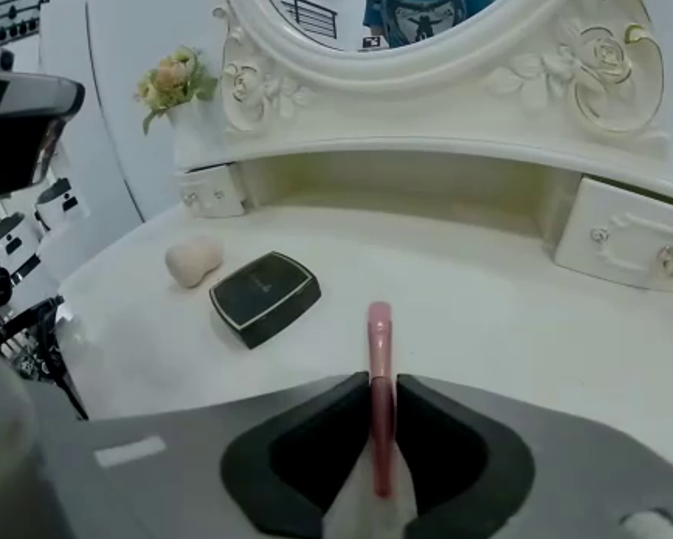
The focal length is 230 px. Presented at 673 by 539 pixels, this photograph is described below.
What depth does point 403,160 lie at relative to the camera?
292 mm

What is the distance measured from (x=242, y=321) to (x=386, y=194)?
25.3 cm

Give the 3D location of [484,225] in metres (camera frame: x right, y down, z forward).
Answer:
(0.154, -0.047, 0.211)

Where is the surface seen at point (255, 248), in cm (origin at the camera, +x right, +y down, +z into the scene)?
(-8.9, -2.2, 25.5)

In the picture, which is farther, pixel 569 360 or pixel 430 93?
pixel 430 93

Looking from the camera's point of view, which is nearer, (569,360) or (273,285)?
(569,360)

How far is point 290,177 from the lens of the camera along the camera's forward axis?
39.6cm

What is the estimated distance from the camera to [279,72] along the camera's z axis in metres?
0.303

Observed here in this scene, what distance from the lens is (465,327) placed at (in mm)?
127

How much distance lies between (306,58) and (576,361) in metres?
0.431

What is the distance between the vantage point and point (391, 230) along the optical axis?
0.235 m

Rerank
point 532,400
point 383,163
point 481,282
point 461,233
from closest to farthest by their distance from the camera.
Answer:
point 532,400
point 481,282
point 461,233
point 383,163

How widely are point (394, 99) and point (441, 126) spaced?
6.8 centimetres

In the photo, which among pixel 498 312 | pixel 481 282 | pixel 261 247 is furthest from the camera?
pixel 261 247

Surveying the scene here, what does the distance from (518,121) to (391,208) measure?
18.5 centimetres

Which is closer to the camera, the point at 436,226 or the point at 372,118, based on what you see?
the point at 436,226

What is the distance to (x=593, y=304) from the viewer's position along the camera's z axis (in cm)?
10.5

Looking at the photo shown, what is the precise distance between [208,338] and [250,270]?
60 millimetres

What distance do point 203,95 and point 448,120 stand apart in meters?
0.516

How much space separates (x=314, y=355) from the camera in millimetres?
137

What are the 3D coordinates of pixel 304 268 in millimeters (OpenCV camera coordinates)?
(-23, -1, 174)

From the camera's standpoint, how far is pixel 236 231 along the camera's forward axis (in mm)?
304

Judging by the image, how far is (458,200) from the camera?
26.3cm
